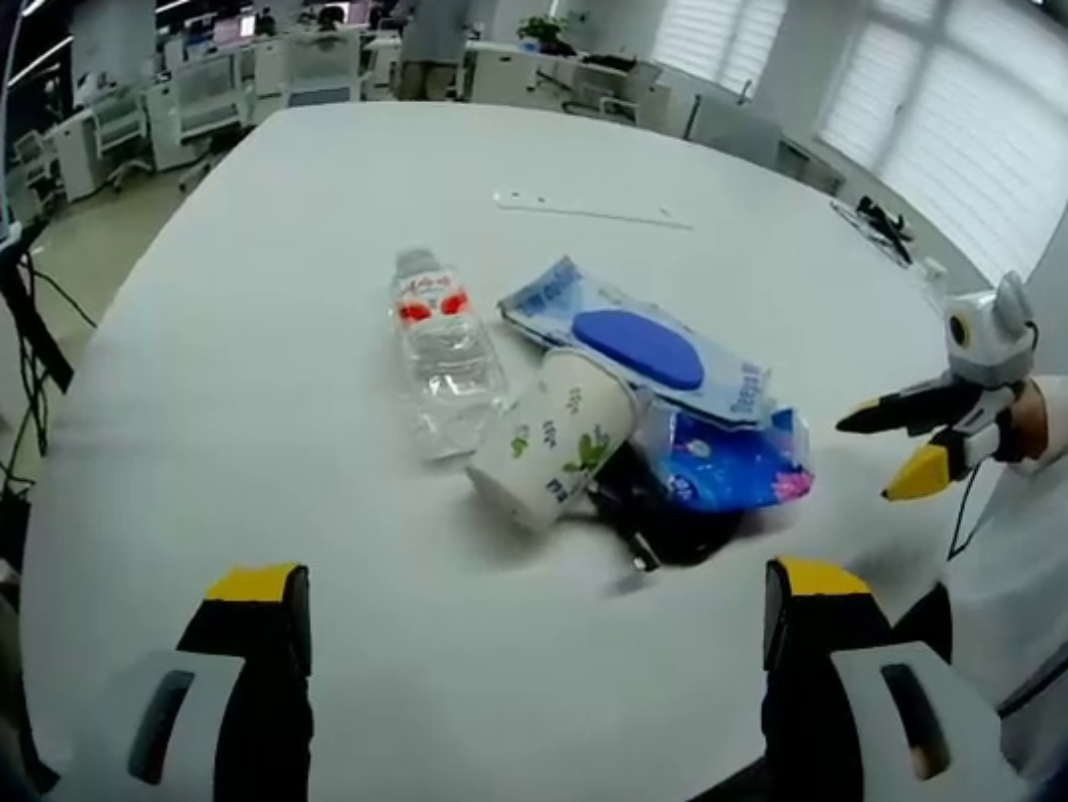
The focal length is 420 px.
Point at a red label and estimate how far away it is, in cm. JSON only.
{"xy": [432, 307], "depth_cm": 25.5}
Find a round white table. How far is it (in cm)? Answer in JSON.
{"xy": [285, 506], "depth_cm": 20.8}
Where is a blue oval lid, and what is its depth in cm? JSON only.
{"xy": [639, 353], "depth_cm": 30.8}
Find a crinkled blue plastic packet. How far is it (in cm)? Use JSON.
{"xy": [726, 458], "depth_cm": 26.1}
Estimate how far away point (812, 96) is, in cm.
192.4
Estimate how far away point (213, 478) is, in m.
0.20
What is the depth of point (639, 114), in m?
2.64
